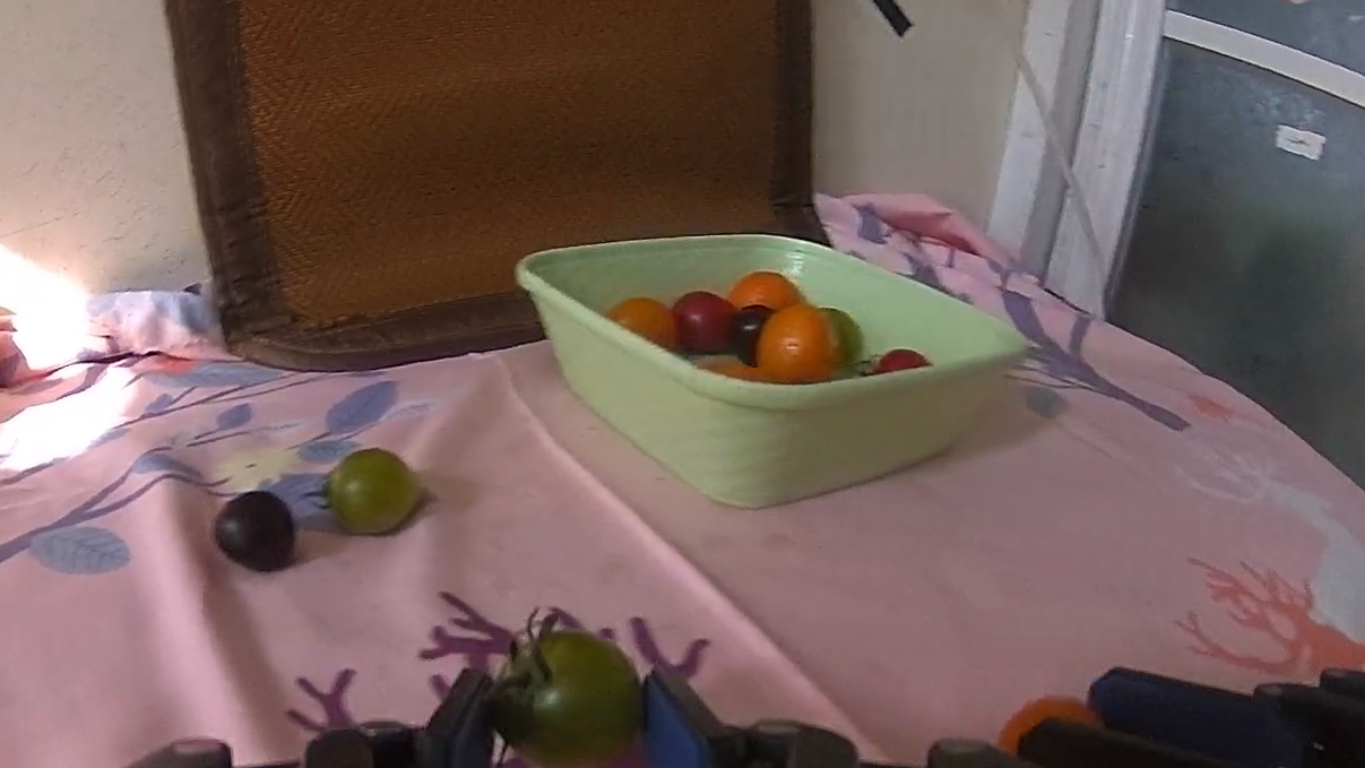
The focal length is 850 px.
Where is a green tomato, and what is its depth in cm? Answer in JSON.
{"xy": [374, 489], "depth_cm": 25.7}
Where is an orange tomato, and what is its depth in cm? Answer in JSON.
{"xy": [795, 351], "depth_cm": 34.0}
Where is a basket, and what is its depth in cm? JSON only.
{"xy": [744, 443], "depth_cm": 26.6}
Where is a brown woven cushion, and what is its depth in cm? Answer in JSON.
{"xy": [481, 15], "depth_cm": 40.2}
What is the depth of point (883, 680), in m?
0.22
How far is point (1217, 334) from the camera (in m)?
0.53
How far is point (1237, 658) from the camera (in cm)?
22.9
